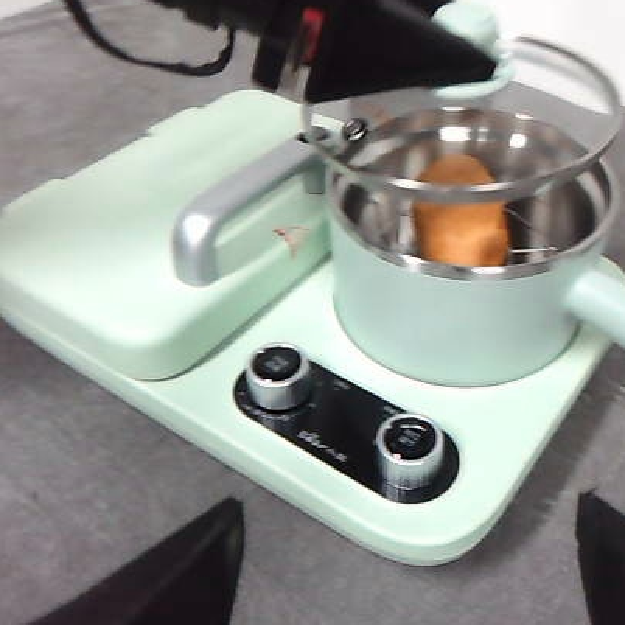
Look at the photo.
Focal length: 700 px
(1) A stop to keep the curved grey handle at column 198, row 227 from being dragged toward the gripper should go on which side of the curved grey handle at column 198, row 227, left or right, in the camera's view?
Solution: right
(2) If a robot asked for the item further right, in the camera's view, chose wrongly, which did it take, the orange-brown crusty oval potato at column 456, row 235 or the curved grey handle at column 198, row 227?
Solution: the curved grey handle
